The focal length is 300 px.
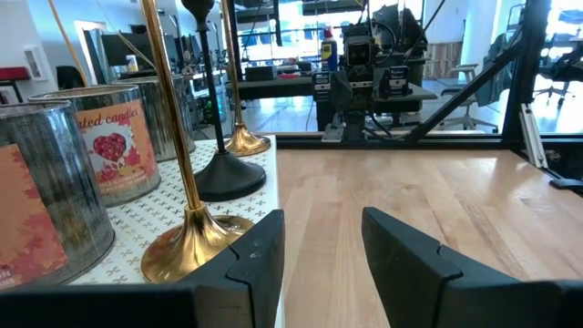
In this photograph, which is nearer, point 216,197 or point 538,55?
point 216,197

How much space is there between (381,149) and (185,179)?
655 mm

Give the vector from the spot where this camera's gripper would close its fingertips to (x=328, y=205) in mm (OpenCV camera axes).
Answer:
(48, 47, 390)

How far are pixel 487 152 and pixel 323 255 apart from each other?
539 mm

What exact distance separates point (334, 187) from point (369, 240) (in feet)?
1.536

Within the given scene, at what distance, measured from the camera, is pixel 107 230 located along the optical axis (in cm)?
18.3

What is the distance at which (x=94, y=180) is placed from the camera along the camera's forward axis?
17.8cm

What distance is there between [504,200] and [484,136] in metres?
0.322

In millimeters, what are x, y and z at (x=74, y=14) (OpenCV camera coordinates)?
(-2512, -1743, 3334)

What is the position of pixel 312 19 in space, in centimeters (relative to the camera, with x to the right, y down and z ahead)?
(21.5, -167.3, 334.1)

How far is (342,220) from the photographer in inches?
17.76

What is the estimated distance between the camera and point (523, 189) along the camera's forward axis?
50.5cm

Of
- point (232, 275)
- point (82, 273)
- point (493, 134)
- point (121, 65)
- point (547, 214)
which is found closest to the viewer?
point (232, 275)

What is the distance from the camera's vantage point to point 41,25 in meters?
3.179

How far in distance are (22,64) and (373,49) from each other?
409.4cm

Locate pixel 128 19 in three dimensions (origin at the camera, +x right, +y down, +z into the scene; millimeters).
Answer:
(-2097, -1867, 3707)

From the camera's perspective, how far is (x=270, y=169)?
29.5cm

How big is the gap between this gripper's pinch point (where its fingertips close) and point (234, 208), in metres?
0.128

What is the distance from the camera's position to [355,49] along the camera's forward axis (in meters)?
0.574

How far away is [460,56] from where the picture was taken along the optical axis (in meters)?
4.040

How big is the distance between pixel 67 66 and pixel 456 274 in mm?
4240

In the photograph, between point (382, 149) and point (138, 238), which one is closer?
point (138, 238)

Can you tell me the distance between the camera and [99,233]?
17.4 cm

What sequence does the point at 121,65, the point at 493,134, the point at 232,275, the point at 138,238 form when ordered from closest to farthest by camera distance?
the point at 232,275 < the point at 138,238 < the point at 493,134 < the point at 121,65

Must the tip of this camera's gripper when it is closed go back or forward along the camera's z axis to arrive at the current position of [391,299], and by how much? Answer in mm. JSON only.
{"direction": "back", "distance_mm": 27}

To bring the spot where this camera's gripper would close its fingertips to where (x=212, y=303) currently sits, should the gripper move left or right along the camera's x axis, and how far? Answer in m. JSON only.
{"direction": "left", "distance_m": 0.021}
